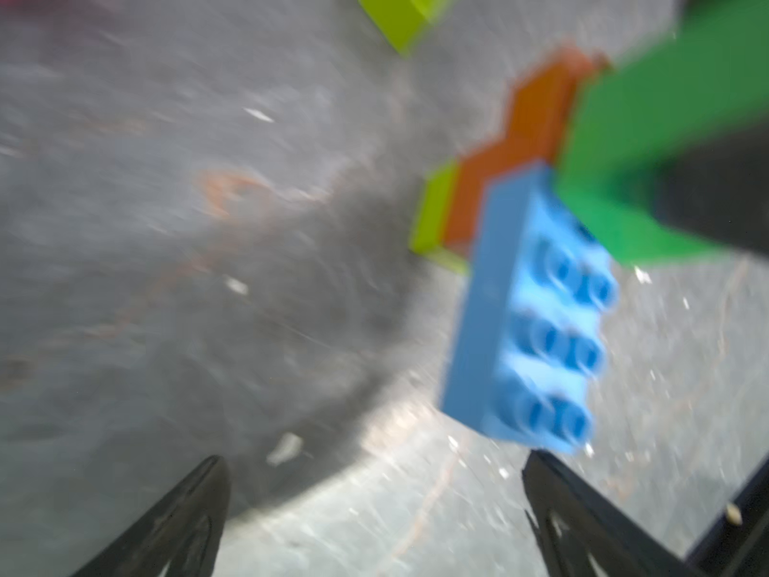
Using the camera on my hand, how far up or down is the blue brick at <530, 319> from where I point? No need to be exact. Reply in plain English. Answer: In the tool frame, the up-or-down offset from the tool line to the blue brick at <530, 319> is 48 mm up.
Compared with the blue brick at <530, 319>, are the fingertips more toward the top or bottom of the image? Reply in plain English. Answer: The fingertips are closer to the bottom edge than the blue brick at <530, 319>.
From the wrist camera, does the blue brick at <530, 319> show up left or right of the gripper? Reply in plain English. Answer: Relative to the end effector, the blue brick at <530, 319> falls on the right.
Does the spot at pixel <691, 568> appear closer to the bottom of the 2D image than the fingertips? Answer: Yes.
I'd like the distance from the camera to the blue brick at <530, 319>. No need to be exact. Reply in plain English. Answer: In this image, the depth of the blue brick at <530, 319> is roughly 76 mm.
